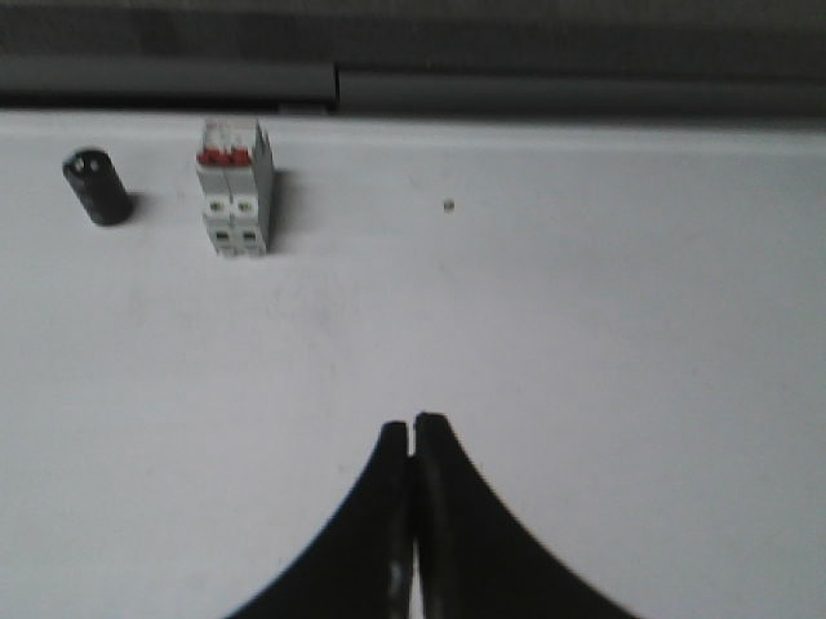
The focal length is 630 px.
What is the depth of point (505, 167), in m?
0.503
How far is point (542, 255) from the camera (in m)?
0.458
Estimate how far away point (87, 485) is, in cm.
35.5
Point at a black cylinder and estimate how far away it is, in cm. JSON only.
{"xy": [90, 173], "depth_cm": 41.6}
